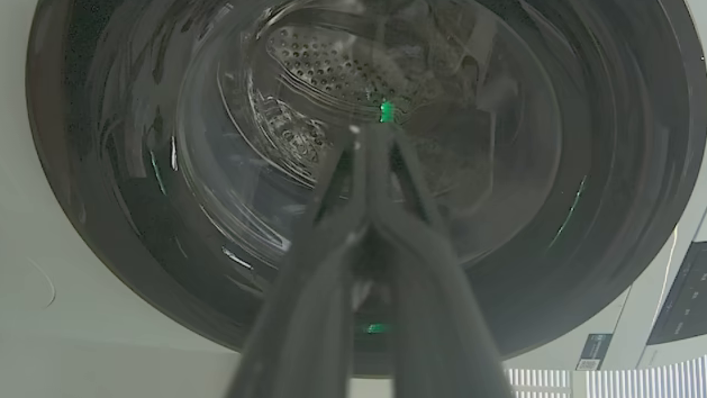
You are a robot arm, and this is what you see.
Depth of the surface at (x=579, y=108) from the viewer? Report lengths in mm.
around 391 millimeters
Which of the surface at (x=308, y=56) and the surface at (x=71, y=292) is the camera farther from?
the surface at (x=71, y=292)
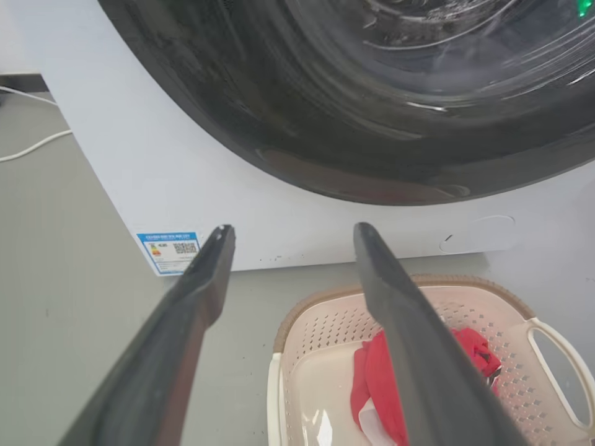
Depth of the basket near (x=314, y=322) from the viewer? Report lengths in mm.
around 372 millimeters
Which of the surface at (x=93, y=186) and the surface at (x=170, y=78) is the camera farther from?
the surface at (x=93, y=186)
